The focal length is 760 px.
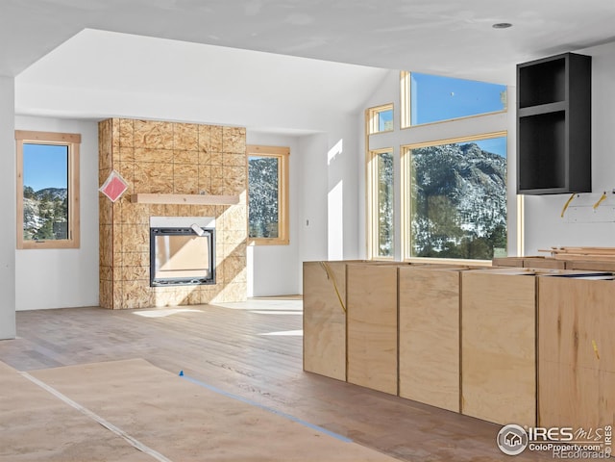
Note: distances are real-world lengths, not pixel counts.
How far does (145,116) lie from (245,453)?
8.76 m

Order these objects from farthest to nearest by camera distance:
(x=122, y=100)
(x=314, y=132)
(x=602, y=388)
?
(x=314, y=132), (x=122, y=100), (x=602, y=388)

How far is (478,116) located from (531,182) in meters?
2.72

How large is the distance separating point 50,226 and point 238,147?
2.73m

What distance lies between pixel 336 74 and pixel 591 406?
763 cm

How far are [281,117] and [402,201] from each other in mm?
2075

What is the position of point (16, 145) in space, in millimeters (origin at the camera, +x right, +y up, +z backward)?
(-3662, 1071, -9531)

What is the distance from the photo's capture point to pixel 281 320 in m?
8.48

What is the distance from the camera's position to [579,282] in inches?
140

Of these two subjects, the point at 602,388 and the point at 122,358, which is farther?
the point at 122,358

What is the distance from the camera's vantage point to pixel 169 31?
561 centimetres

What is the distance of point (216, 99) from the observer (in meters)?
10.2

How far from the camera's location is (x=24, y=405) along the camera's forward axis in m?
1.66

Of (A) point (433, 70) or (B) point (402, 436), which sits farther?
(A) point (433, 70)

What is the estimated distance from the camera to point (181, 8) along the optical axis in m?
5.02

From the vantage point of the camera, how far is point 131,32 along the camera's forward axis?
563cm

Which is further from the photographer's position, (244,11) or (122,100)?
(122,100)

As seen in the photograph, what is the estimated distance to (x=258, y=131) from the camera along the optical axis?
1105cm

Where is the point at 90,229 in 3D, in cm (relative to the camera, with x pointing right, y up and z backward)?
(-288, 2, -1004)

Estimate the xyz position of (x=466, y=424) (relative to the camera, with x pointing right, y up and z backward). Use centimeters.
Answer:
(83, -101, -396)

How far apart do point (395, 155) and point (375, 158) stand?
615 millimetres

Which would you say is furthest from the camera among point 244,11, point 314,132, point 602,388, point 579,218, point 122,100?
point 314,132

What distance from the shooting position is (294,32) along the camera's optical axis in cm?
568
